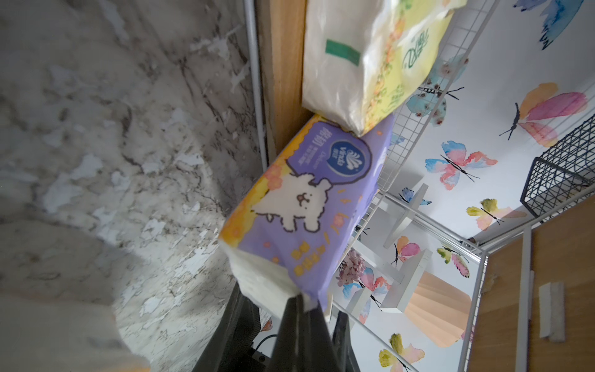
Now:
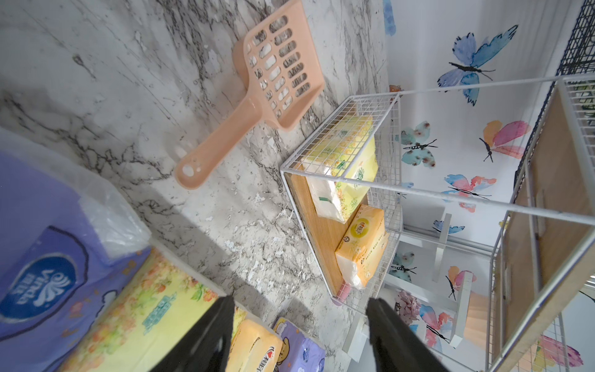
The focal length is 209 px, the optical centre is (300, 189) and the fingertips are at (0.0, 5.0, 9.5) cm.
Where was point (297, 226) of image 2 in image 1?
[252, 114]
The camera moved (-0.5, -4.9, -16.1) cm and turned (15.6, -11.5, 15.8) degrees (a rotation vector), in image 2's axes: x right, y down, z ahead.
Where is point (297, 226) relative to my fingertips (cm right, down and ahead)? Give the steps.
Match in image 1: (252, 114)
Lens distortion: small, but non-square pixels can throw off triangulation
Depth: about 29.7 cm
Right of the camera: about -0.3 cm
Down from the camera: about 4.9 cm
From the fingertips = (right, down, depth) - fingertips = (-0.3, 4.9, 29.7) - (0.0, 5.0, 9.5) = (-0.3, -0.1, 20.2) cm
Would the fingertips close on that exact spot? no
